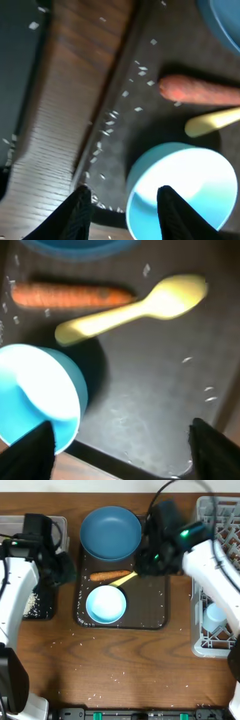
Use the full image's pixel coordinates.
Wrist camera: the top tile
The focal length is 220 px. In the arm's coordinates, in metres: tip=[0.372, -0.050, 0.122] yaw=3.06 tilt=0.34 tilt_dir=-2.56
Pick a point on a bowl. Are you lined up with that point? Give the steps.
Bowl: at (187, 180)
Where the gripper would land: (86, 122)
Offset right in the picture ≈ 0.117 m
Offset up in the picture ≈ -0.076 m
Picture right, in the arm's axes = (cos(yaw), sin(yaw)) = (cos(3.06), sin(3.06)) = (-0.997, 0.082)
Picture up, in the arm's axes = (-sin(yaw), cos(yaw)) = (-0.082, -0.997)
Move = offset right × picture right + offset up × picture up = 0.117 × (-0.997, 0.082) + (-0.076) × (-0.082, -0.997) = (-0.110, 0.085) m
Goal = tip + move = (0.372, -0.050) + (-0.110, 0.085) = (0.262, 0.035) m
Length of the move = √((-0.110)² + 0.085²) = 0.139 m
Lined up (within 0.02 m)? 0.139 ≥ 0.02, so no
